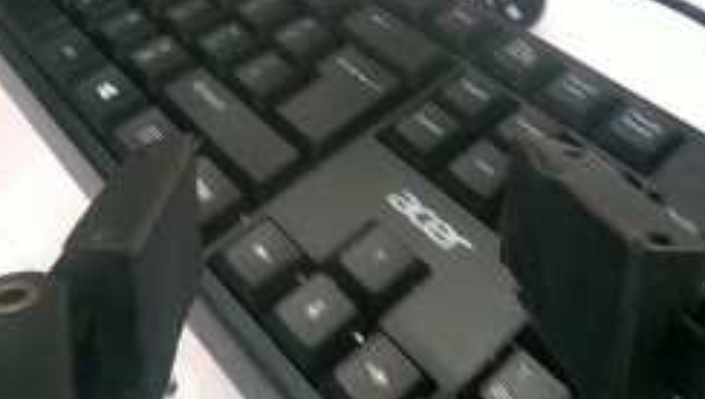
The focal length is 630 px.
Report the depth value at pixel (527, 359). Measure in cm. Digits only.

13.5

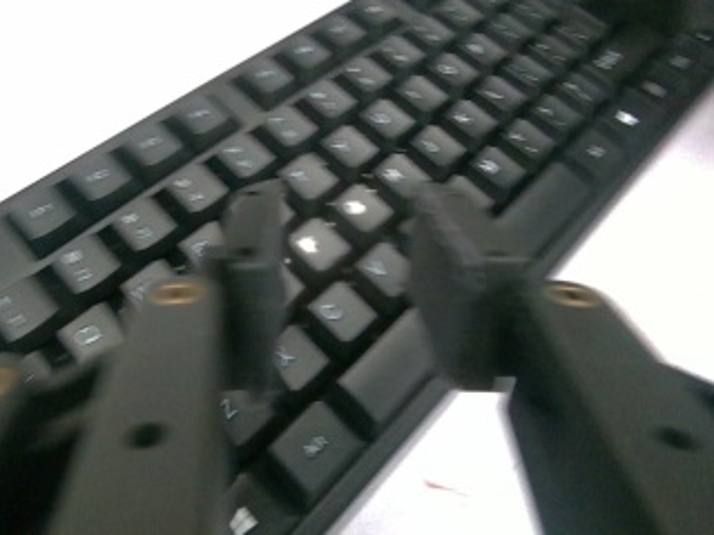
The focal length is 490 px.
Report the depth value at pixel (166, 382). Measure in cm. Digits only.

5.9

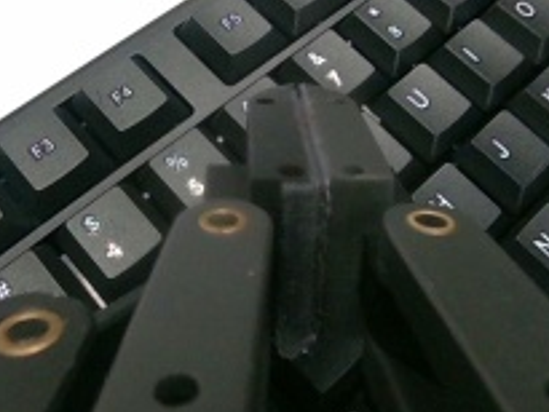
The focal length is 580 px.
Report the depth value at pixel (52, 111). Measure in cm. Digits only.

11.2

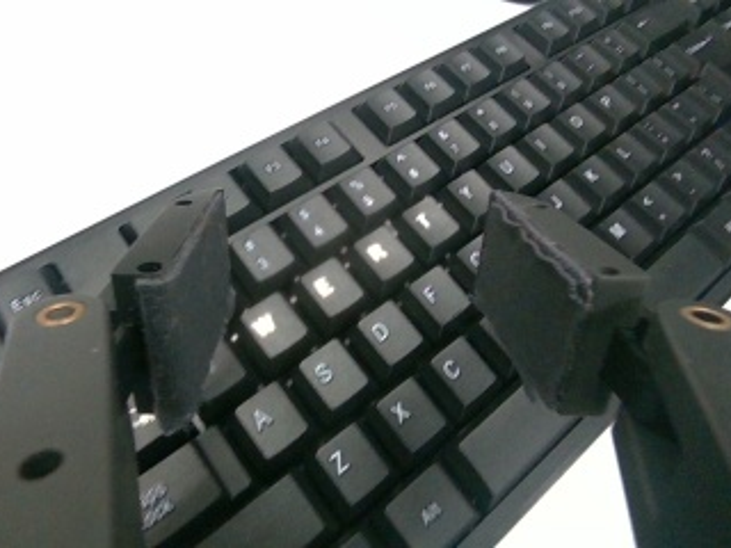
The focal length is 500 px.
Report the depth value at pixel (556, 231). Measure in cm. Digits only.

9.1

